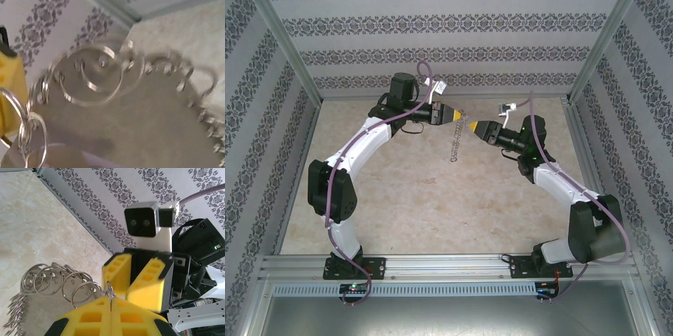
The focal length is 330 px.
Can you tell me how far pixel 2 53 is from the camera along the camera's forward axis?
14.4 centimetres

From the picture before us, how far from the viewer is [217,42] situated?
0.556 metres

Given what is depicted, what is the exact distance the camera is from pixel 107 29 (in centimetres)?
88.5

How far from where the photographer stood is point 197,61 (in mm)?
568

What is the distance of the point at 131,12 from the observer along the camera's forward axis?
0.886 meters

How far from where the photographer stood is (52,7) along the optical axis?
0.810 metres

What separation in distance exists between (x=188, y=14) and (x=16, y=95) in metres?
0.602

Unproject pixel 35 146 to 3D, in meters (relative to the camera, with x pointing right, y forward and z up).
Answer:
(-0.030, 0.122, -0.025)

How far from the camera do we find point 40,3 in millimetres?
795

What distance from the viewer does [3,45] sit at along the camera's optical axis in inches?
6.04

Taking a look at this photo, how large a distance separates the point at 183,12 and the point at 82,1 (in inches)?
10.92

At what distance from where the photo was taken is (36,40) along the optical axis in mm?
792

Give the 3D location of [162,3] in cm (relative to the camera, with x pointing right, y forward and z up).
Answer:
(11.2, 79.6, 18.7)

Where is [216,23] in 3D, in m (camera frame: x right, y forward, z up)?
(0.171, 0.586, 0.101)

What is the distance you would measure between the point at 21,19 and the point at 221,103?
1.674ft
